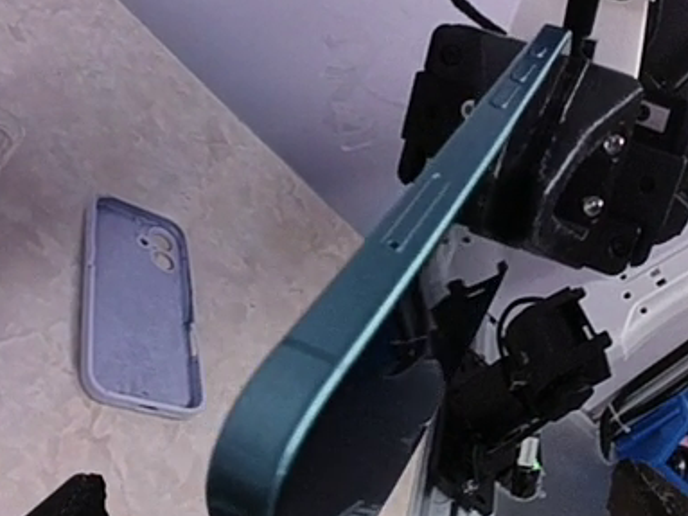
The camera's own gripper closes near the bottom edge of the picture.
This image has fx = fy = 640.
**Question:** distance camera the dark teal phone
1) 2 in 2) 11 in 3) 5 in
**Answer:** 1) 2 in

